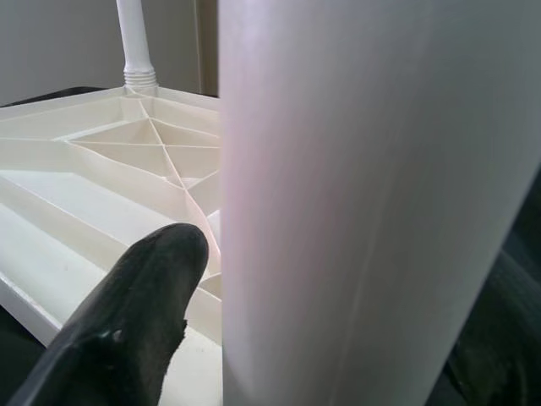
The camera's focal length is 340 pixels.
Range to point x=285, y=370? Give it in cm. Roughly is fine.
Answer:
Roughly 7 cm.
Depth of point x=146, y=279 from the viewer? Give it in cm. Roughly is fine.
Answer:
It's 7 cm away.
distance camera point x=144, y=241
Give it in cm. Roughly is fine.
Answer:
Maybe 8 cm.
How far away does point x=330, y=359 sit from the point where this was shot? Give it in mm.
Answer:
About 62 mm from the camera.
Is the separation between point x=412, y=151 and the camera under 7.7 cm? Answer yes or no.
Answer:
Yes
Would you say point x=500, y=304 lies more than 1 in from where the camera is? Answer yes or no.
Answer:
Yes
